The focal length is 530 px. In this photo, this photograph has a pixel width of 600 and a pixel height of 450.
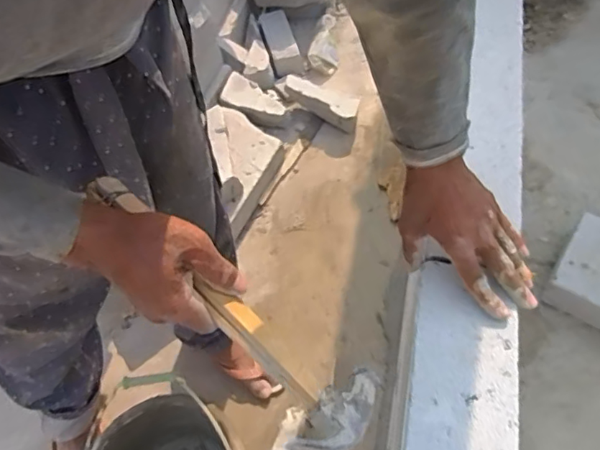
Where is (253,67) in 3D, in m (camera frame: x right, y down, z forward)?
(-0.124, -0.438, 1.507)

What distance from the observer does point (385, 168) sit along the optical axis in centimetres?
133.9

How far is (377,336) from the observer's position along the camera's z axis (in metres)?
1.148

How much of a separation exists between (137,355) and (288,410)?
362mm

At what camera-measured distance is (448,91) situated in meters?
0.430

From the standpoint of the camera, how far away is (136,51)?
49.0 centimetres

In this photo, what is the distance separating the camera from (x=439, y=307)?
20.29 inches

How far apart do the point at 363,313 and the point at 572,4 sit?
1245mm

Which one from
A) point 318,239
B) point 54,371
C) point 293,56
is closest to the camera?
point 54,371

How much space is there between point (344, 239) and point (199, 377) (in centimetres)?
45.2

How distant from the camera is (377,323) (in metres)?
1.165

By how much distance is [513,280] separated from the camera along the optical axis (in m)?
0.499

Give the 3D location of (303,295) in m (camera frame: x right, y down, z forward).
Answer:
(0.012, 0.163, 1.235)

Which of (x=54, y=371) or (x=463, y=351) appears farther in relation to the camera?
(x=54, y=371)

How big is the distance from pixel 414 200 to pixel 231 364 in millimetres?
730

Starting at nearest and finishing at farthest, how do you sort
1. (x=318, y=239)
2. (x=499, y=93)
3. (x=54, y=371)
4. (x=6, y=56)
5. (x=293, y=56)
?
(x=6, y=56) → (x=499, y=93) → (x=54, y=371) → (x=318, y=239) → (x=293, y=56)

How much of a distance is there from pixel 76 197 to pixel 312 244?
0.911 m

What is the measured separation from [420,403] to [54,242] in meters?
0.330

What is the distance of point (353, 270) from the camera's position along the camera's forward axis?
4.082ft

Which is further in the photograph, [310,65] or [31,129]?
[310,65]

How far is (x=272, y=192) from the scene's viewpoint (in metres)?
1.352

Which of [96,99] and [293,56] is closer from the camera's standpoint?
[96,99]

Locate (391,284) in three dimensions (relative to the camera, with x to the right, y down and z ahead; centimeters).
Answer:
(21.2, 13.6, 119.8)
